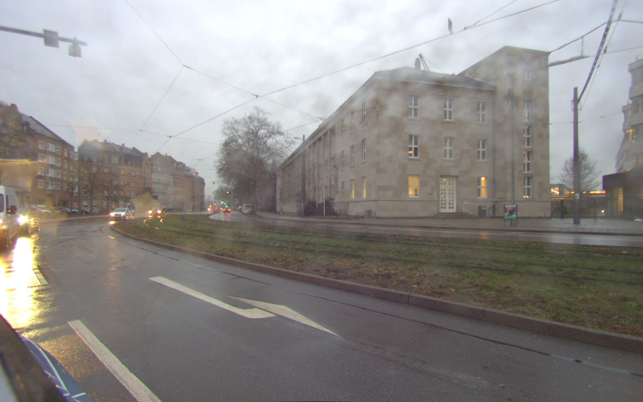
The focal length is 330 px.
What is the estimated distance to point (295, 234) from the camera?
56.4 ft

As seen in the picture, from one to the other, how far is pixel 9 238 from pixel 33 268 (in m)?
7.23

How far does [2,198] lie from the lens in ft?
41.8

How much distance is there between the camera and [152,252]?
10.9 metres

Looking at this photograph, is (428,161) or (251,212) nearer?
(428,161)

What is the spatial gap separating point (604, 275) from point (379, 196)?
74.7ft

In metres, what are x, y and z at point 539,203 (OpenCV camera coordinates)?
(20.85, 0.31, 31.24)

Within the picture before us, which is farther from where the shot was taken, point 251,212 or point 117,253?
point 251,212

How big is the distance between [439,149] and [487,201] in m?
6.83

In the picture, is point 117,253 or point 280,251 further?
point 117,253

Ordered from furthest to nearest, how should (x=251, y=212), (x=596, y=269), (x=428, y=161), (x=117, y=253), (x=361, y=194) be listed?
1. (x=251, y=212)
2. (x=361, y=194)
3. (x=428, y=161)
4. (x=117, y=253)
5. (x=596, y=269)

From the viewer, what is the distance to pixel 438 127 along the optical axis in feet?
101

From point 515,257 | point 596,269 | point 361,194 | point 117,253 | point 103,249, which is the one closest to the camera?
point 596,269

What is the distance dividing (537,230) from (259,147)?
4443cm

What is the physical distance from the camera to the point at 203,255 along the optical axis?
9333mm

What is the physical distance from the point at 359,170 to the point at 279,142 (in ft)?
83.6

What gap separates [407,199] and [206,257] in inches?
914

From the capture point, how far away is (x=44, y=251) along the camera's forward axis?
11.8m

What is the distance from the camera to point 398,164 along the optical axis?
29.6 m

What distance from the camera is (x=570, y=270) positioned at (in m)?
6.93

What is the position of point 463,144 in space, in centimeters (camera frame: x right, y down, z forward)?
(1374, -503, 3123)

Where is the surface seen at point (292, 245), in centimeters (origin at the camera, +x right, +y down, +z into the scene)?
(-85, 156, 1173)

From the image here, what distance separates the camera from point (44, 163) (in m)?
71.5
